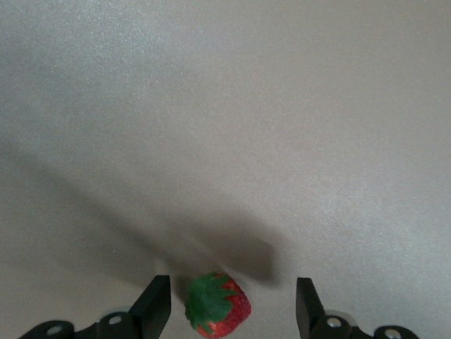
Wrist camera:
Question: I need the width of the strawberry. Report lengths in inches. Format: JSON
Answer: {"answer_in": 1.1}

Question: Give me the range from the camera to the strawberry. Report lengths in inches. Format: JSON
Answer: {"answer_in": 5.7}

